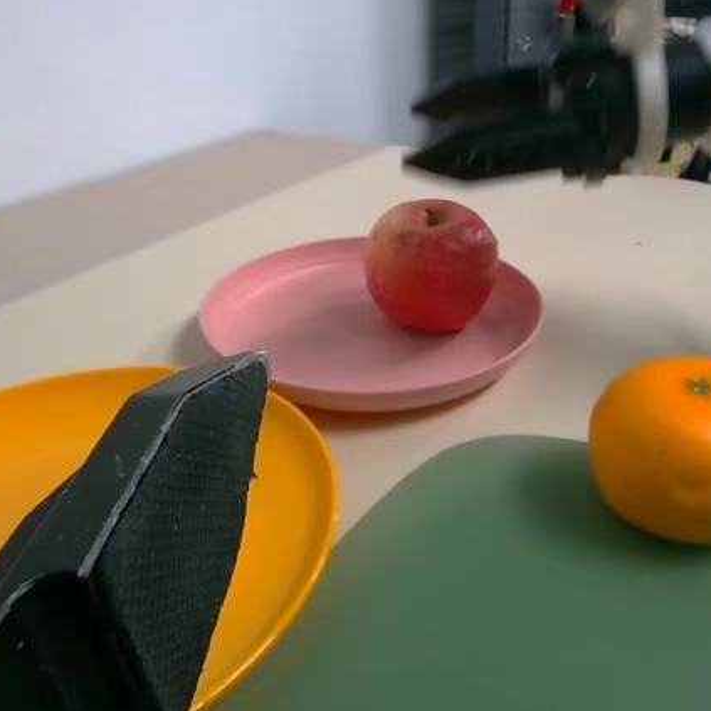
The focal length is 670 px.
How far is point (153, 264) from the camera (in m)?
0.477
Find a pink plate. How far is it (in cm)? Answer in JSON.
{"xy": [298, 305], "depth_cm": 40.5}
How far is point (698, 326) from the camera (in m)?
0.403
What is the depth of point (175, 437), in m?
0.071
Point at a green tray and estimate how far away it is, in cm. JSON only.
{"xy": [489, 592], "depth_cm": 22.5}
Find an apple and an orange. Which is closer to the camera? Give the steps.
Apple: at (429, 251), depth ~ 35.3 cm
Orange: at (668, 447), depth ~ 22.6 cm
Compare the depths: 22.6 < 35.3
Answer: orange
